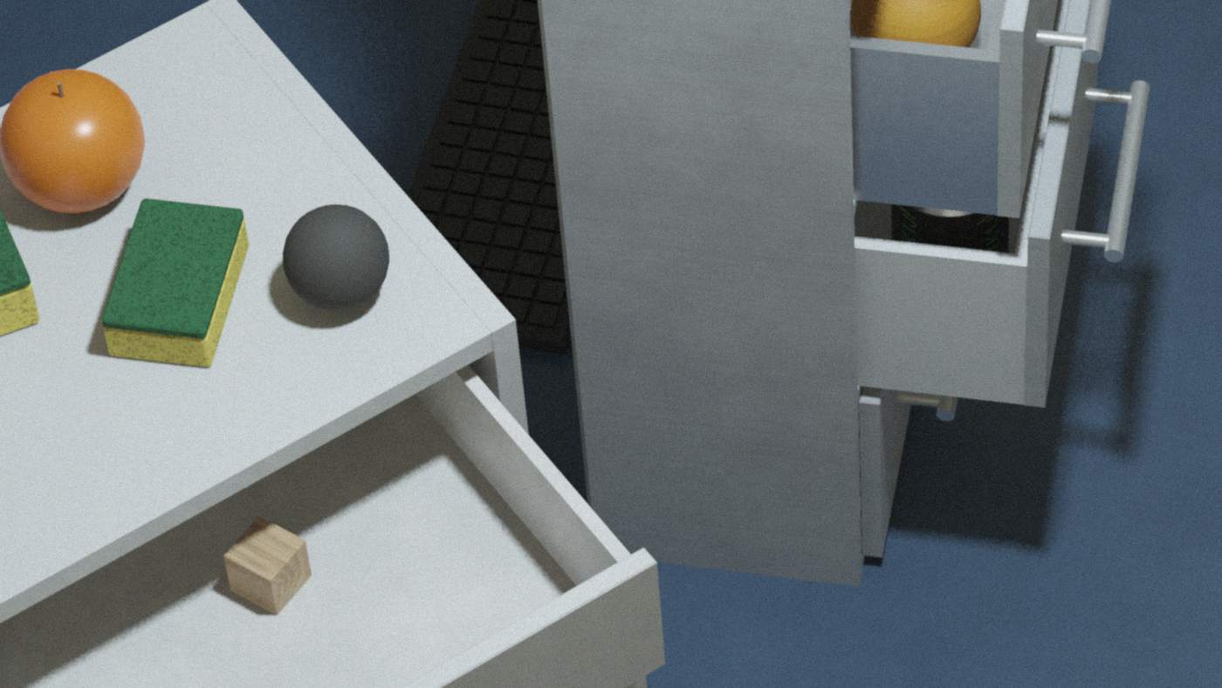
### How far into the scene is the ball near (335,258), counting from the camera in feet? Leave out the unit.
8

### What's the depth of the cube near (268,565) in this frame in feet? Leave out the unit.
8

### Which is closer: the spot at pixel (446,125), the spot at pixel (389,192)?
spot at pixel (389,192)

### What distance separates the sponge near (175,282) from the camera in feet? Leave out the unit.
8

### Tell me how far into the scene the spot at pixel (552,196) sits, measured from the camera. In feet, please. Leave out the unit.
10

